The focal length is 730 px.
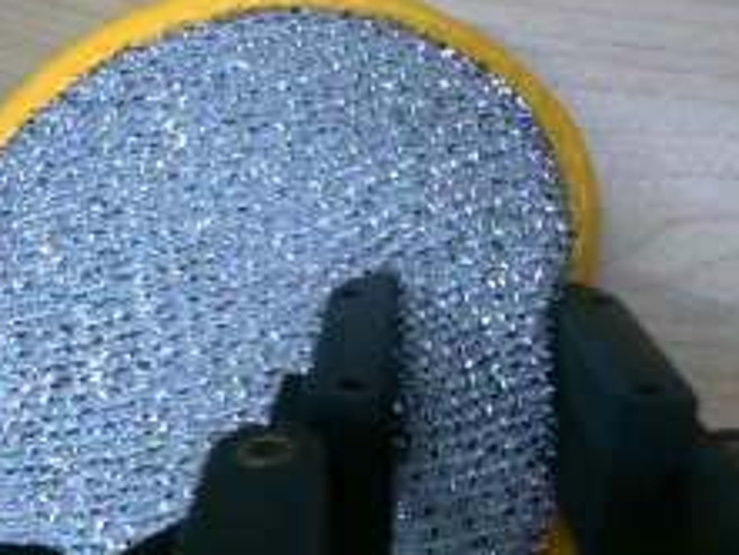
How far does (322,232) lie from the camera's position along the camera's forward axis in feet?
0.31

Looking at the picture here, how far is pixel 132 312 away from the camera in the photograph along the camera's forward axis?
98 mm

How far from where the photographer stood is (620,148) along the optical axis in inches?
4.66

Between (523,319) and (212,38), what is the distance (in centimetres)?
5.6

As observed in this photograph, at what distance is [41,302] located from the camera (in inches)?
3.95

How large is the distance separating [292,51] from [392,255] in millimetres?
31

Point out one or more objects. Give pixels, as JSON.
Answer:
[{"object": "glittering silver mesh scrubber", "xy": [239, 329]}]

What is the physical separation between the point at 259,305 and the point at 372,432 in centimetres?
3.2

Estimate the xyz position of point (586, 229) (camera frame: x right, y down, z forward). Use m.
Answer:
(0.034, -0.008, 0.113)

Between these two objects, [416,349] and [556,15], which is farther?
[556,15]

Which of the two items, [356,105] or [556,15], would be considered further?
[556,15]

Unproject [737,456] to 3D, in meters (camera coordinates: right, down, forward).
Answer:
(0.035, 0.017, 0.066)

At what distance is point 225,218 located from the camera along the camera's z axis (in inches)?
3.81

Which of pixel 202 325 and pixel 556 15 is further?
pixel 556 15

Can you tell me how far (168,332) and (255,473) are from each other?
3.6 centimetres

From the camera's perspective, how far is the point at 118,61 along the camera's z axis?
10.3 centimetres

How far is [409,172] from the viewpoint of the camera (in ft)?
0.30

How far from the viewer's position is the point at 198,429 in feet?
0.30
